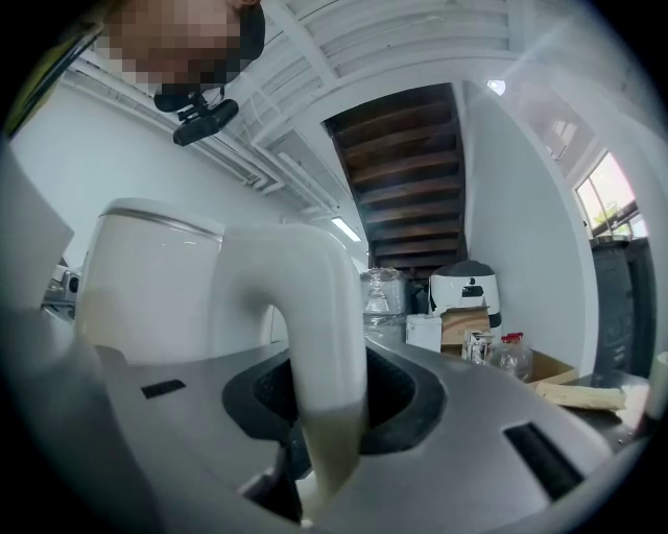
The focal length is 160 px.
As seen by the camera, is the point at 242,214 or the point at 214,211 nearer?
the point at 214,211

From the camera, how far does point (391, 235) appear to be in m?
2.106

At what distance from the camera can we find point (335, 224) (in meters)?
3.708

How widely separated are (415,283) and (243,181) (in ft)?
9.663

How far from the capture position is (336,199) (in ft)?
9.261

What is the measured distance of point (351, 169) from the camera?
5.682ft

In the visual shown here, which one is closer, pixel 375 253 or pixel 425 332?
pixel 425 332

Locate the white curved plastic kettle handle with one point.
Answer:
[312,302]

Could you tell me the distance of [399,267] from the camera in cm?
238.0

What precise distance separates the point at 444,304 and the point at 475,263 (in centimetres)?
43.0

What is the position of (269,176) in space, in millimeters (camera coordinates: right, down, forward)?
(-955, -1246, 1998)

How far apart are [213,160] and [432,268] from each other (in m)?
3.523

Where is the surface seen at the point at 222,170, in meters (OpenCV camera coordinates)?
(-1.584, -1.300, 1.730)

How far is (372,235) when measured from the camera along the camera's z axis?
88.25 inches

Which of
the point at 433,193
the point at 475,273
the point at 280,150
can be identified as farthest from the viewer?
the point at 280,150

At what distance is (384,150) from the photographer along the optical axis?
4.667ft

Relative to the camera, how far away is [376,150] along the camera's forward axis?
4.728ft

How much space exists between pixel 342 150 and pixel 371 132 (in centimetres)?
36.7
